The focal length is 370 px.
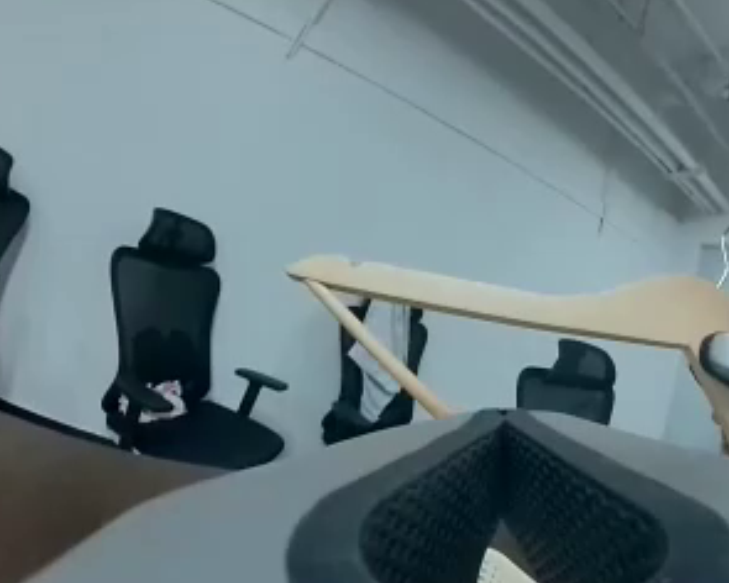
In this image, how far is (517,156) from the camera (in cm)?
218.9

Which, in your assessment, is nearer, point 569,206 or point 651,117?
point 651,117

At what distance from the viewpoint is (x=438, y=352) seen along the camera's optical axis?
6.936ft

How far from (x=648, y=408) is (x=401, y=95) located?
3355mm

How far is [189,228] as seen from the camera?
1.604 meters

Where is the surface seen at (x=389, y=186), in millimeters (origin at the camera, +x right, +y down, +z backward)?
(115, -554, -1961)

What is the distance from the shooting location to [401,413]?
1.925 meters

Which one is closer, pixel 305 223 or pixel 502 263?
pixel 305 223

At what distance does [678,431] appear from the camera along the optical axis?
102.35 inches

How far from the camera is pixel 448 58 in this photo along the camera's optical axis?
1968mm

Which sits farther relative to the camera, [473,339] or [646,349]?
[646,349]

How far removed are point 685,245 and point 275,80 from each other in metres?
3.826

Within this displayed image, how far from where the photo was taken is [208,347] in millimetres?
1702

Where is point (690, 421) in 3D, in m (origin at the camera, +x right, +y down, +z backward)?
(2.782, 1.335, -2.500)

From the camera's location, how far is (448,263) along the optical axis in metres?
2.102

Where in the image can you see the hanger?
(525, 310)

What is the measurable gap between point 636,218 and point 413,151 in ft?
7.271

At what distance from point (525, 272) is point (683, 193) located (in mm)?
2443
